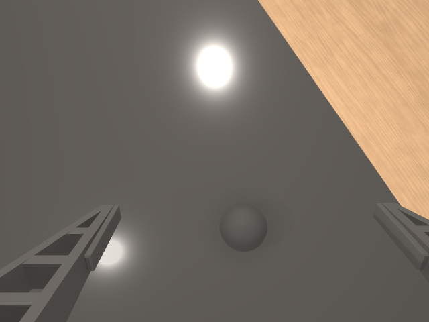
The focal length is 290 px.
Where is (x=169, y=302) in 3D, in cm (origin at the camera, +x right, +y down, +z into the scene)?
(-6.5, 20.2, 41.9)

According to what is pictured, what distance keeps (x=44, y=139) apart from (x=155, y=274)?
0.286 m

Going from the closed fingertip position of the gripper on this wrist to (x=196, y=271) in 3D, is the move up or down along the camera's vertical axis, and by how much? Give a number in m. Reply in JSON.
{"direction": "down", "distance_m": 0.142}

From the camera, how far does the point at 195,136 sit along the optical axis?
47.0cm

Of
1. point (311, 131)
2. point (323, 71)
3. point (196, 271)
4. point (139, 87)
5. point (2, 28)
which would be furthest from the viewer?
point (323, 71)

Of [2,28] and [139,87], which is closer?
[139,87]

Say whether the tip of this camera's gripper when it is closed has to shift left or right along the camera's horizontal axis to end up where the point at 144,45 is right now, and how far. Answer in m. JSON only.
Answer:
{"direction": "left", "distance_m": 0.135}

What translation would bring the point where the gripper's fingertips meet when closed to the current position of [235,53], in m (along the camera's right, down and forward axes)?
(0.023, -0.202, 0.382)

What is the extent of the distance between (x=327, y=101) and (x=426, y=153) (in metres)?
0.920

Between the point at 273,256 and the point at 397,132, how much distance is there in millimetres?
1000

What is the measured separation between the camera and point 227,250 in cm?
42.9

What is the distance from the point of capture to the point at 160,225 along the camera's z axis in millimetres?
443

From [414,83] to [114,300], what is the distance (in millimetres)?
1336

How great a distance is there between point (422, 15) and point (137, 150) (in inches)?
55.90

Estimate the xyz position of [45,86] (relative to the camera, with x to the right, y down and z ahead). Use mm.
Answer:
(-293, -130, 507)

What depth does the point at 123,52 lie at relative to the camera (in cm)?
51.2

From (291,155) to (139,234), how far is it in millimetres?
262

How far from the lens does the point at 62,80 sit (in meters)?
0.507

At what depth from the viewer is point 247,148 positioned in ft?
1.512

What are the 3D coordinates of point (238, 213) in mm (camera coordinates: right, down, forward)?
(31, 68, 380)

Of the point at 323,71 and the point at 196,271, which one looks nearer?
the point at 196,271

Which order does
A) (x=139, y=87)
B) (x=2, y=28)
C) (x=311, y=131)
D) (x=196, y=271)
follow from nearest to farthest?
(x=196, y=271)
(x=311, y=131)
(x=139, y=87)
(x=2, y=28)

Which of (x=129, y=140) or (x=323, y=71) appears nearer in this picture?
(x=129, y=140)

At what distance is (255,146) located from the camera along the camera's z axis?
46.1 cm

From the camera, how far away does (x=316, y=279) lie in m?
0.413

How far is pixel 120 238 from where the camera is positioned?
44.3cm

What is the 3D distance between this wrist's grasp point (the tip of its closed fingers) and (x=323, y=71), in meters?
1.262
